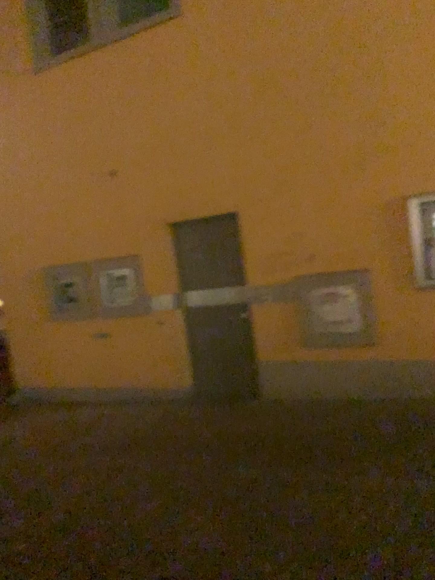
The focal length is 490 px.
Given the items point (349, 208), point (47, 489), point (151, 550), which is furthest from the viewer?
point (349, 208)

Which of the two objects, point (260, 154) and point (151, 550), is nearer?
point (151, 550)

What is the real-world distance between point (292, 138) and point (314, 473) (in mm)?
3011

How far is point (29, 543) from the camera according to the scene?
2.98 m

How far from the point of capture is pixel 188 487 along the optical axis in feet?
11.3

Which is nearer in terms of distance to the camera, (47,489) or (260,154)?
(47,489)

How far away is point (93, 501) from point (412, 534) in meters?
2.11

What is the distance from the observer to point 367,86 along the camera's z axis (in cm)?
434

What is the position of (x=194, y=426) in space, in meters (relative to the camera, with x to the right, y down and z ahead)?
(-0.21, 1.38, 4.74)

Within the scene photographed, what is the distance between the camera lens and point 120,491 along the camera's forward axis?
3.54 m

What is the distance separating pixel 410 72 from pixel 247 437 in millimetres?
3413

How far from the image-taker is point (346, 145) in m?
4.48

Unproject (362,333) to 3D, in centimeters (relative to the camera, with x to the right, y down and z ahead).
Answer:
(137, 46, 460)

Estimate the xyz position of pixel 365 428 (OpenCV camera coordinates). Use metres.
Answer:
(1.21, 1.18, 3.99)

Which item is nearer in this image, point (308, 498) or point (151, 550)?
point (151, 550)

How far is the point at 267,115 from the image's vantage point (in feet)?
15.7

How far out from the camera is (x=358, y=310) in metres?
4.59

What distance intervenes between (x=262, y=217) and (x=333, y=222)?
0.72m

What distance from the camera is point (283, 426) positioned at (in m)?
4.35

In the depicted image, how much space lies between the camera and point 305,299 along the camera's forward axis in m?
4.82

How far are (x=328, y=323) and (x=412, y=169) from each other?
1586 millimetres

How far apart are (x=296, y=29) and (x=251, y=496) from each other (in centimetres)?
403

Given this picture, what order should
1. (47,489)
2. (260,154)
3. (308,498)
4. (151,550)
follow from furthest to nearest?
(260,154), (47,489), (308,498), (151,550)
